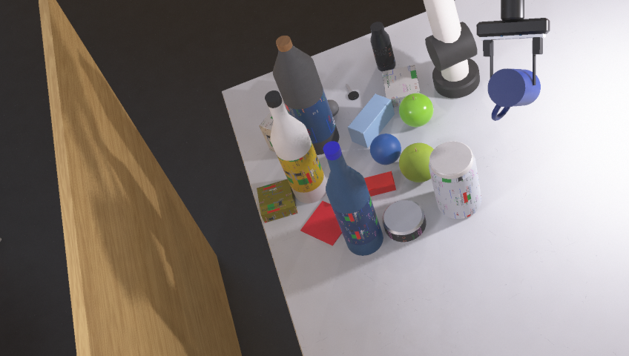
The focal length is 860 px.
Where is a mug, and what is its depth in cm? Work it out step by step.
Pixel: (512, 90)
Endpoints: (500, 70), (519, 105)
Size in pixels = √((519 − 500)² + (105 − 70)²) = 40 px
Physical size ≈ 7.0 cm
Distance from the camera = focal length × physical size / size in pixels = 860 × 7.0 / 40 = 150.5 cm
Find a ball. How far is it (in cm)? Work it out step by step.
Pixel: (385, 149)
Endpoints: (385, 133), (385, 164)
Size in pixels = 164 − 133 = 31 px
Physical size ≈ 6.4 cm
Distance from the camera = focal length × physical size / size in pixels = 860 × 6.4 / 31 = 177.5 cm
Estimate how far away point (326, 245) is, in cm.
175.2
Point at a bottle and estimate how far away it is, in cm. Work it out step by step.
Pixel: (295, 152)
Endpoints: (276, 153), (310, 139)
Size in pixels = √((310 − 276)² + (153 − 139)²) = 37 px
Physical size ≈ 7.4 cm
Distance from the camera = focal length × physical size / size in pixels = 860 × 7.4 / 37 = 172.0 cm
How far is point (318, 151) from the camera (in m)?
1.89
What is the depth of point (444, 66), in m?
1.83
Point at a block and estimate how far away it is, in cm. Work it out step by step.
Pixel: (371, 120)
Endpoints: (354, 141), (388, 98)
Size in pixels = √((388 − 354)² + (141 − 98)²) = 55 px
Physical size ≈ 12.1 cm
Distance from the camera = focal length × physical size / size in pixels = 860 × 12.1 / 55 = 189.2 cm
